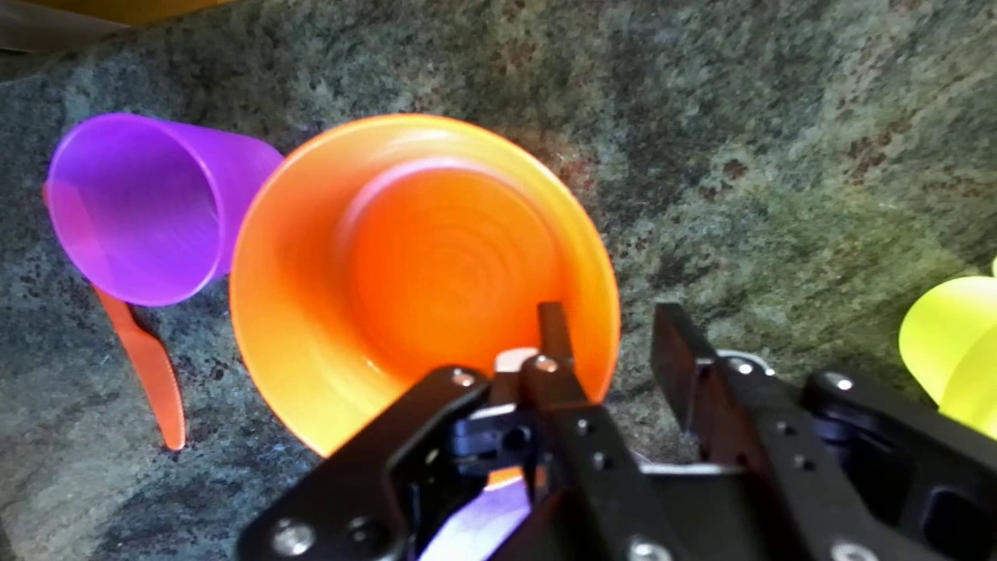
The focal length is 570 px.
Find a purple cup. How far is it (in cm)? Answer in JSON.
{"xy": [153, 184], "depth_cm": 27.3}
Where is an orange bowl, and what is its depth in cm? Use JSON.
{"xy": [417, 232], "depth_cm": 20.3}
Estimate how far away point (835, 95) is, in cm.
25.7
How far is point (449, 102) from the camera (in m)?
0.28
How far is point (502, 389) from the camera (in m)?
0.13
